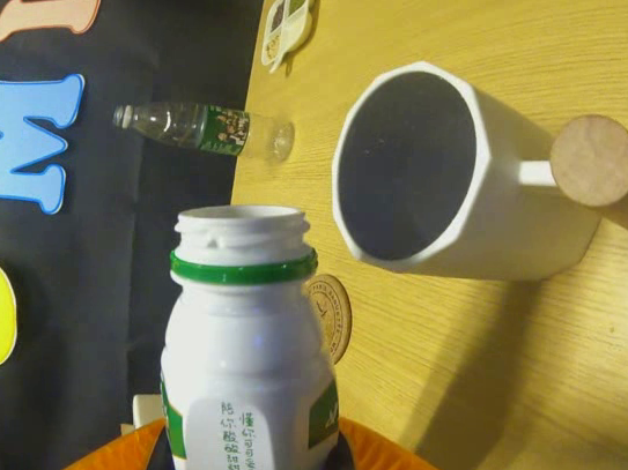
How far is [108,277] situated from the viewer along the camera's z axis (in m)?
0.672

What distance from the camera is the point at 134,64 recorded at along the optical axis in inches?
27.81

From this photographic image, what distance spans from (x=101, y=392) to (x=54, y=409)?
0.422ft

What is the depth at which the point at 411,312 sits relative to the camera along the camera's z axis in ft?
0.874

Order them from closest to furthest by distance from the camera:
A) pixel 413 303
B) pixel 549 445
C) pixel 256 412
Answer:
pixel 256 412
pixel 549 445
pixel 413 303

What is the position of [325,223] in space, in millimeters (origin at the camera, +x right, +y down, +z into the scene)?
(12, -14, 385)

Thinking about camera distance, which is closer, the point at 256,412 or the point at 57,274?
the point at 256,412

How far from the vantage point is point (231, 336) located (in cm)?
8.8

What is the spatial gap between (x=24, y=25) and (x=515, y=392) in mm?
1159

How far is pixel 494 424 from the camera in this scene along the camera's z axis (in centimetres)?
18.5

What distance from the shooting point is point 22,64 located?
0.601 metres

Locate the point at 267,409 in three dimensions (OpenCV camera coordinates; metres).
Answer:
(-0.011, 0.050, 0.085)

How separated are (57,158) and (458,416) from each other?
82.5 cm

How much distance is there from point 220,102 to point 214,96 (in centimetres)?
2.1

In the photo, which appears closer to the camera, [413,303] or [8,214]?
[413,303]

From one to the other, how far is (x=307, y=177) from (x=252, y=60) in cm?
55.9

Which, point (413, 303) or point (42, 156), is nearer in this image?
point (413, 303)

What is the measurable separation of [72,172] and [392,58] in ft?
2.172

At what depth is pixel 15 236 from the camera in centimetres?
59.9

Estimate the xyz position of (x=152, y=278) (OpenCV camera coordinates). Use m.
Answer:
(-0.323, 0.097, 0.706)

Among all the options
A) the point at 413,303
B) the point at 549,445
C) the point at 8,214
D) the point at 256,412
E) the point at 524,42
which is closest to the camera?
the point at 256,412

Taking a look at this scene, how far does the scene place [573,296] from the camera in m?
0.159

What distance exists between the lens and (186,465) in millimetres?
90
